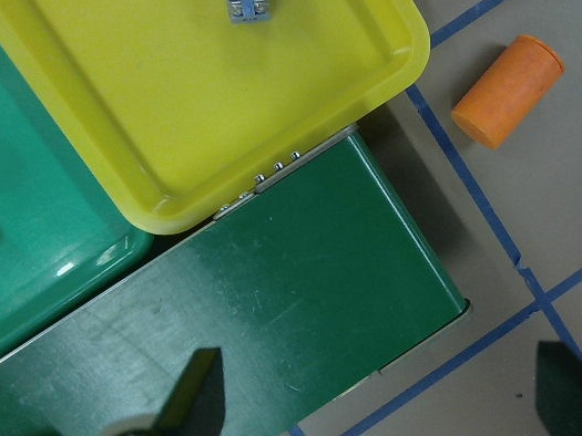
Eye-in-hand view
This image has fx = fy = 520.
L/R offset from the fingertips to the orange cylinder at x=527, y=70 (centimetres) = right by 12.8
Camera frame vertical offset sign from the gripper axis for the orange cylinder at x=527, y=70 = up
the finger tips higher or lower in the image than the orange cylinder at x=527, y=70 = lower
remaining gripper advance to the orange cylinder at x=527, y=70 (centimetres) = 23.7
